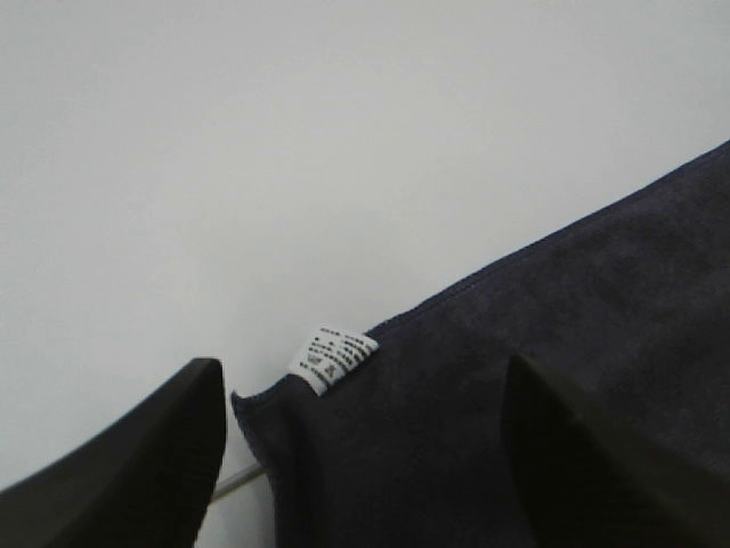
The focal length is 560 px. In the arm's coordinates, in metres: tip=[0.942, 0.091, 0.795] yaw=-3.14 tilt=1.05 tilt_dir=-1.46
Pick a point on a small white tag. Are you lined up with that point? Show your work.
Small white tag: at (333, 357)
Going straight down, the gripper lands at: (402, 501)
Gap right in the picture ≈ -0.024 m
Gap up in the picture ≈ 0.052 m
Picture right, in the arm's axes = (cos(yaw), sin(yaw)) = (cos(-3.14), sin(-3.14)) = (-1.000, -0.002)
Picture up, in the arm's axes = (-sin(yaw), cos(yaw)) = (0.002, -1.000)
Move = gap right × picture right + gap up × picture up = -0.024 × (-1.000, -0.002) + 0.052 × (0.002, -1.000) = (0.024, -0.052) m
Goal = tip + move = (0.942, 0.091) + (0.024, -0.052) = (0.966, 0.039) m
Distance to move = √(0.024² + (-0.052)²) = 0.057 m
Lined up (within 0.02 m)? 0.057 ≥ 0.02, so no
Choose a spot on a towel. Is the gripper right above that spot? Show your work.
Towel: at (546, 343)
Going straight down, the gripper lands at: (402, 501)
Gap right in the picture ≈ 0.056 m
Gap up in the picture ≈ 0.055 m
Picture right, in the arm's axes = (cos(yaw), sin(yaw)) = (cos(-3.14), sin(-3.14)) = (-1.000, -0.002)
Picture up, in the arm's axes = (-sin(yaw), cos(yaw)) = (0.002, -1.000)
Move = gap right × picture right + gap up × picture up = 0.056 × (-1.000, -0.002) + 0.055 × (0.002, -1.000) = (-0.056, -0.055) m
Goal = tip + move = (0.942, 0.091) + (-0.056, -0.055) = (0.886, 0.036) m
Distance to move = √((-0.056)² + (-0.055)²) = 0.078 m
Lined up (within 0.02 m)? 0.078 ≥ 0.02, so no
